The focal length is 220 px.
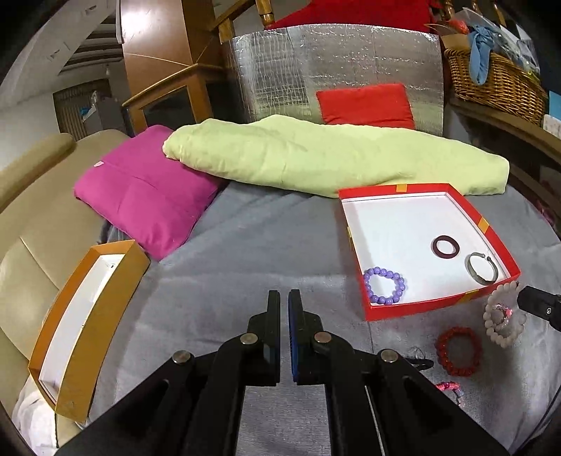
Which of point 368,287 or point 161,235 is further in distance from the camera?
point 161,235

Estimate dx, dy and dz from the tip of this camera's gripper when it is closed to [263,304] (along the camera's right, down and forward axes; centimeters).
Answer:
(-2.0, 4.6, 13.0)

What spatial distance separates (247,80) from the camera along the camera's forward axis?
0.783m

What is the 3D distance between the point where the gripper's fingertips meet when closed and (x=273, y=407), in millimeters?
129

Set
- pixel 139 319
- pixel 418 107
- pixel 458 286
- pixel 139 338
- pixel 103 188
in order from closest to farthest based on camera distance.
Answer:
pixel 458 286 → pixel 139 338 → pixel 139 319 → pixel 103 188 → pixel 418 107

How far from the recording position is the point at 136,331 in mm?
254

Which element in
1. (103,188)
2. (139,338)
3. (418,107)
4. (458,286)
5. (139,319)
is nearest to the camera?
(458,286)

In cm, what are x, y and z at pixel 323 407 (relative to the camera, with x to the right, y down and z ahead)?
(4.0, 15.6, 15.3)

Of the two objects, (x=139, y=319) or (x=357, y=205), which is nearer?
(x=139, y=319)

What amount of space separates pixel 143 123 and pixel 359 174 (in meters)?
0.981

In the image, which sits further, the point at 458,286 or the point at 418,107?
the point at 418,107

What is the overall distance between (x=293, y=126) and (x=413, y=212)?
0.436 m

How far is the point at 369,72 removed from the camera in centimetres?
66.4

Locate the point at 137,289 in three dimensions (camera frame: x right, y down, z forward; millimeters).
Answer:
(-264, 90, 328)

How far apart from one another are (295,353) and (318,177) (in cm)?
37.6

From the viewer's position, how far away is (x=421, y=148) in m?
0.416

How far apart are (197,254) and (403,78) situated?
104.7cm

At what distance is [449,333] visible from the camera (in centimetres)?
16.7

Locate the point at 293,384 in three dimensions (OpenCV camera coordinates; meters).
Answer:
(0.013, 0.141, 0.177)

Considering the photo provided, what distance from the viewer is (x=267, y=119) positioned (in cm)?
64.1

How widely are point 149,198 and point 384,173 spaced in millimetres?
492

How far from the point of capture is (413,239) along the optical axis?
28.8 cm

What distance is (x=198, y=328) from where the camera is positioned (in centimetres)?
24.6

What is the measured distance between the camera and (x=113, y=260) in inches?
14.03

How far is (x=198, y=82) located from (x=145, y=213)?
62.3cm

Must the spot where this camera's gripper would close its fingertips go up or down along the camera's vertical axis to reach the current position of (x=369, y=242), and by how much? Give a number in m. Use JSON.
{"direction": "up", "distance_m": 0.032}

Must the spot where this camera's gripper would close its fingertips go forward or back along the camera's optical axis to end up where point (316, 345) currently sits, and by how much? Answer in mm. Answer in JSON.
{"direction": "back", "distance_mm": 57}
